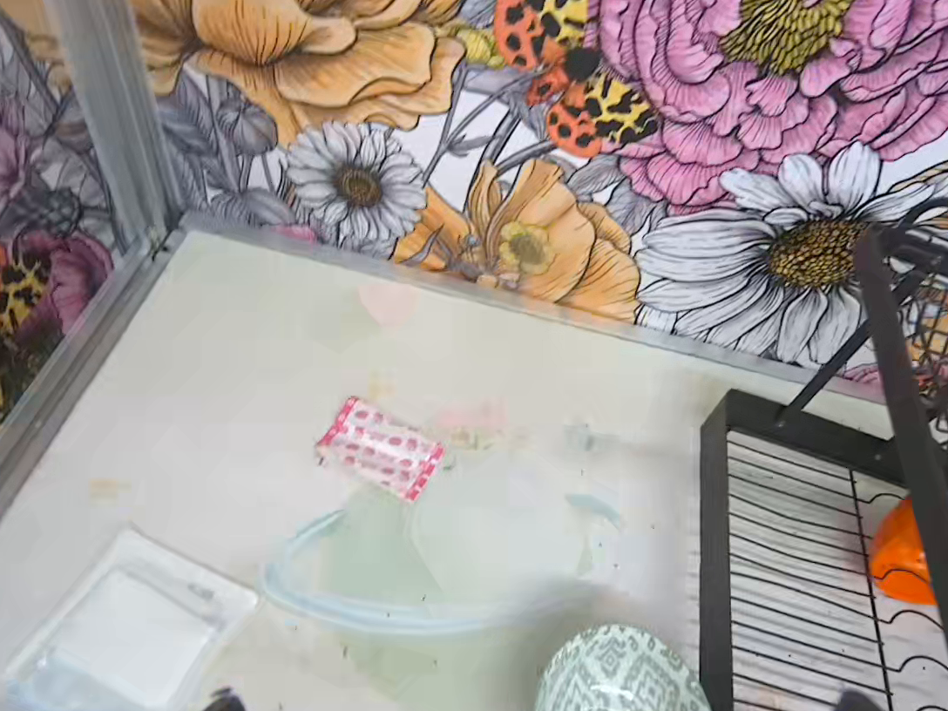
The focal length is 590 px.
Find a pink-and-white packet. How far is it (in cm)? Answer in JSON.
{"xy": [375, 447], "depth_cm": 47.1}
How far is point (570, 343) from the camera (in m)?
0.592
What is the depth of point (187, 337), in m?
0.486
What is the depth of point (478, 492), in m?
0.474
